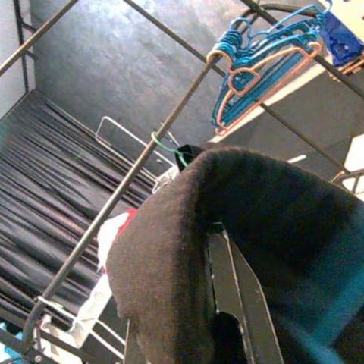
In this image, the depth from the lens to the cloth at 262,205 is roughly 10.2 centimetres.
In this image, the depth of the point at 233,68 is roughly 73.4 centimetres.
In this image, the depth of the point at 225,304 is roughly 6.7 centimetres.
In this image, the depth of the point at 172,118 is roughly 70.5 centimetres.
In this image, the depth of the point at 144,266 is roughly 7.6 centimetres.
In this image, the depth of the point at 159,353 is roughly 6.2 centimetres.
